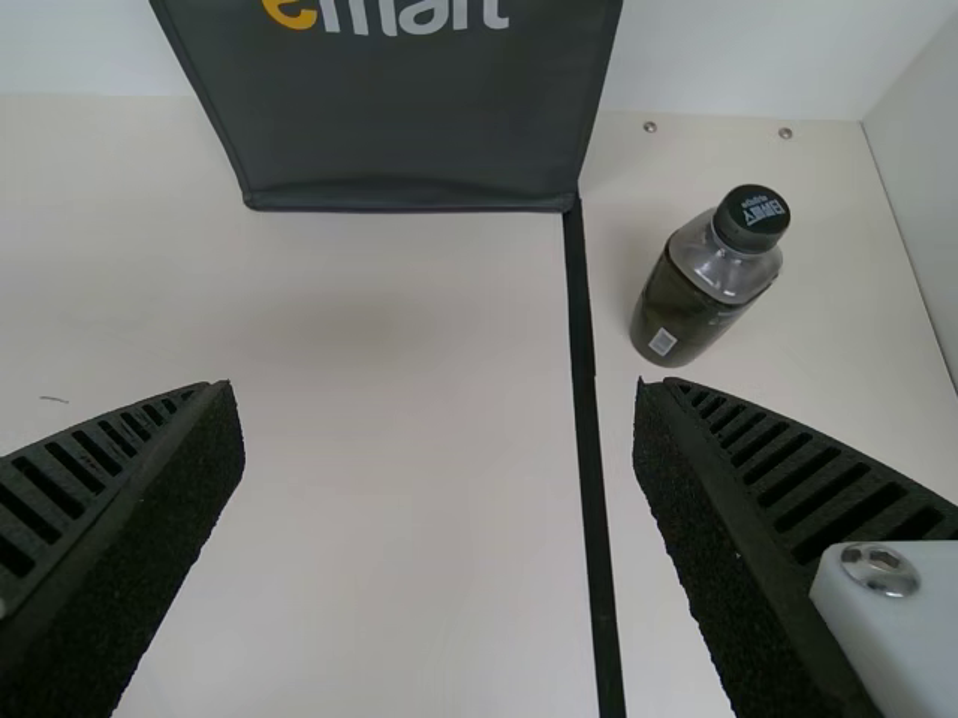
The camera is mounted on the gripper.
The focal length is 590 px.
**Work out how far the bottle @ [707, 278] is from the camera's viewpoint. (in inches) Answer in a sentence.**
Relative to the camera, the bottle @ [707, 278] sits at a depth of 14.5 inches.

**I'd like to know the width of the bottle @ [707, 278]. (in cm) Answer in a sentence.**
The width of the bottle @ [707, 278] is 6.9 centimetres.

